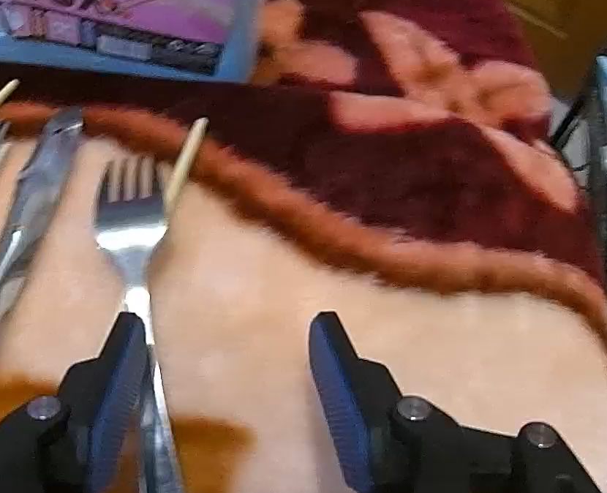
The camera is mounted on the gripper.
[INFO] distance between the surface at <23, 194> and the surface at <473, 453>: 177 mm
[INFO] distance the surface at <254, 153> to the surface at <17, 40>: 149 mm
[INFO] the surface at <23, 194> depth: 155 mm
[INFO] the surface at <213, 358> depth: 142 mm
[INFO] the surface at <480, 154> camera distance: 208 mm
